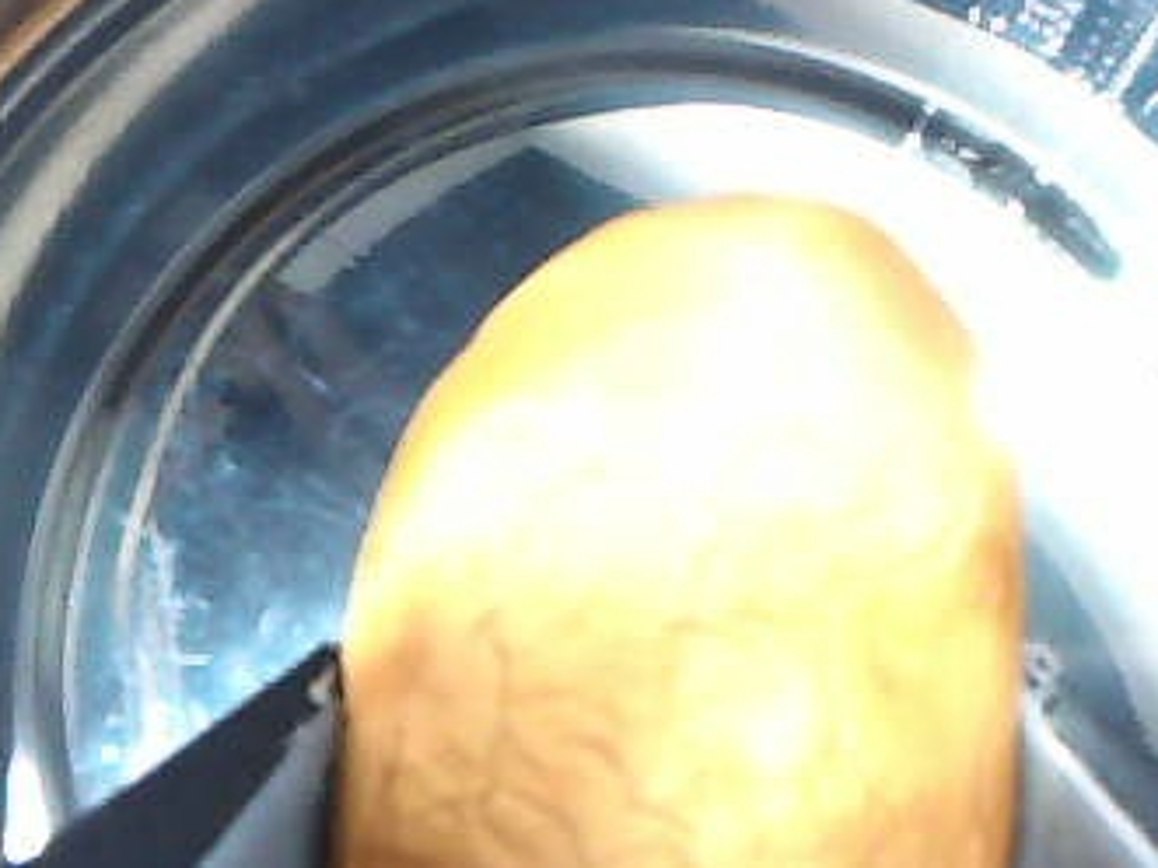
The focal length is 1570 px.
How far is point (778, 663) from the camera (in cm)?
10.4
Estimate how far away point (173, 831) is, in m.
0.097
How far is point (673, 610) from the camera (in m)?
0.106
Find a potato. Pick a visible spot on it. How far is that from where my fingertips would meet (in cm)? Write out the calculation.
Where the fingertips would meet: at (687, 684), depth: about 13.4 cm
Potato: at (669, 701), depth: about 10.4 cm
Ahead = object depth - fingertip depth = 10.4 - 13.4 = -3.0 cm
Right of the fingertips: about -0.1 cm
Down from the fingertips: about -0.5 cm
Distance = sqrt(ahead^2 + right^2 + down^2) = sqrt((-3.0)^2 + (-0.1)^2 + (-0.5)^2) = 3.0 cm
